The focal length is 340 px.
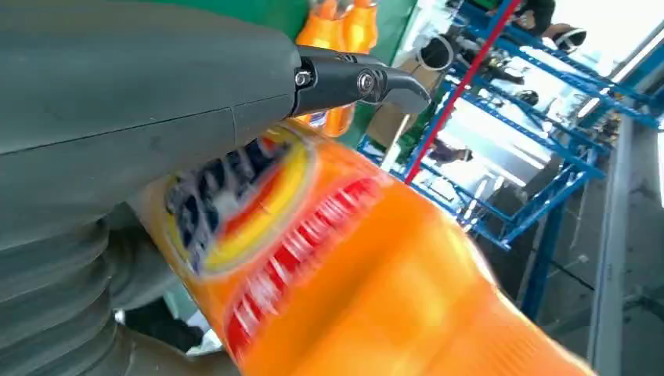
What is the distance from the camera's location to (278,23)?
44.8 cm
